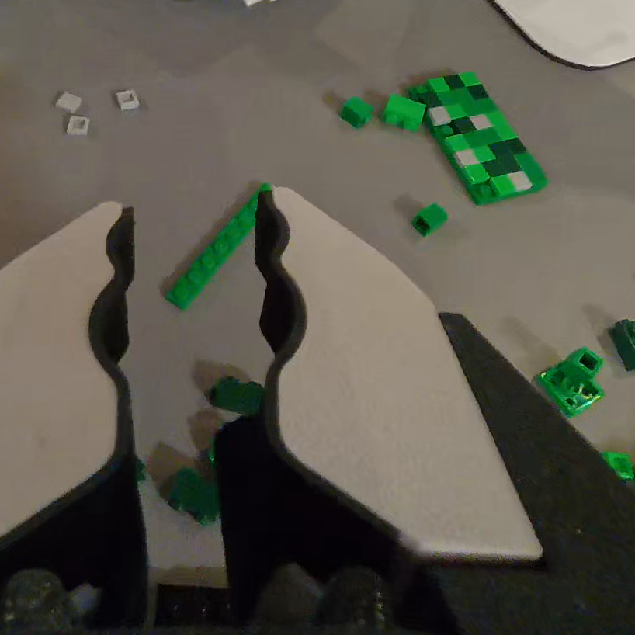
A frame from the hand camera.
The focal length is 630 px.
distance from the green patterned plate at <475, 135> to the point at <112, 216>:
0.205 m
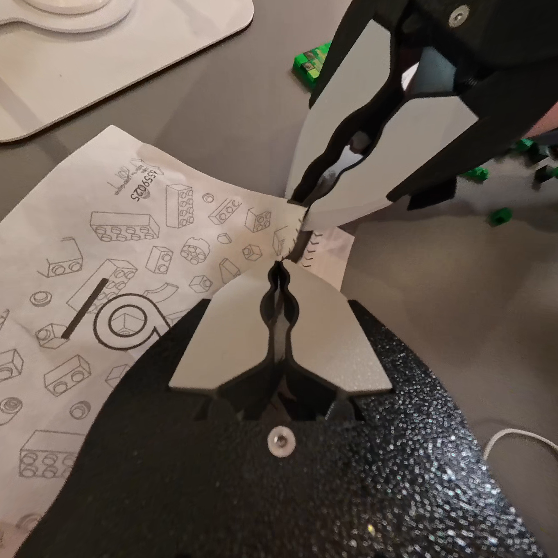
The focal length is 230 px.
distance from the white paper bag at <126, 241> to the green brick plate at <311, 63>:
0.191 m
